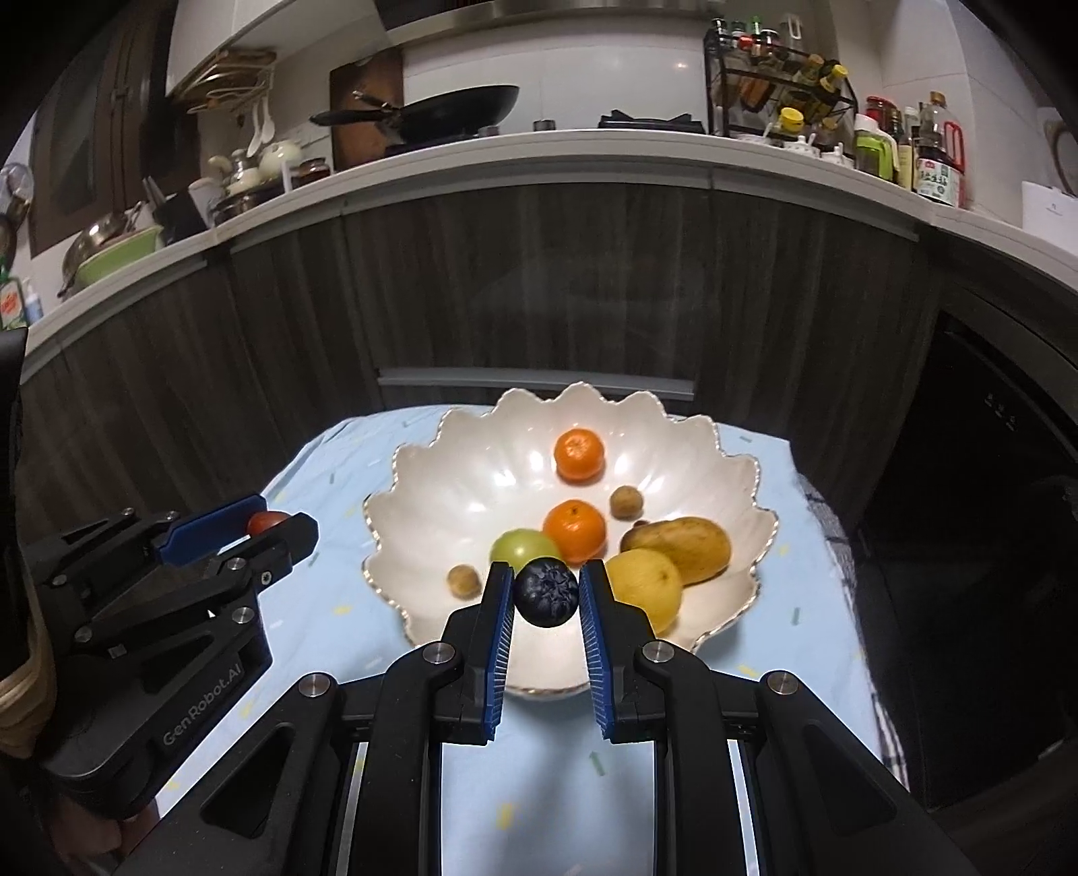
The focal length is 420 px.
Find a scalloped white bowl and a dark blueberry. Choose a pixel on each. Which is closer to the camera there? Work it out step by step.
Scalloped white bowl: at (418, 498), depth ≈ 32.0 cm
Dark blueberry: at (546, 593), depth ≈ 11.7 cm
Compare the depths: 11.7 < 32.0
Closer to the camera: dark blueberry
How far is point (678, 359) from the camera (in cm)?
61.4
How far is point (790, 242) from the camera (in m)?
0.452
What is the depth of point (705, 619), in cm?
22.0
